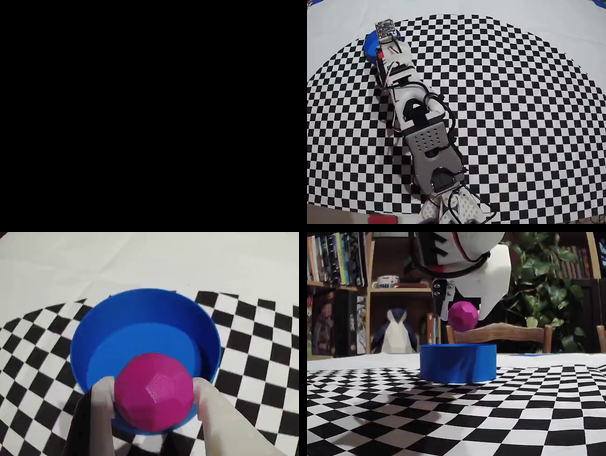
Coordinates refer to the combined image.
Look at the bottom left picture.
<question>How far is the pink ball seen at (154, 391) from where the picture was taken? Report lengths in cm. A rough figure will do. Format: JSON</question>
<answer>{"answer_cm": 11}</answer>
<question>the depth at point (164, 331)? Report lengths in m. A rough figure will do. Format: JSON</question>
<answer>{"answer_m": 0.22}</answer>
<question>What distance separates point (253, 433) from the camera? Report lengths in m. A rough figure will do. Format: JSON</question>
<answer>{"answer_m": 0.08}</answer>
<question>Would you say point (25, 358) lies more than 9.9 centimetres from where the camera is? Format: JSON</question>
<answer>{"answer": true}</answer>
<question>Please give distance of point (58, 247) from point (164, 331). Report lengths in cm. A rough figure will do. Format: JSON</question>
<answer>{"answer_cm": 21}</answer>
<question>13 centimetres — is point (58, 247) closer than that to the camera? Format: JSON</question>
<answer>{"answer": false}</answer>
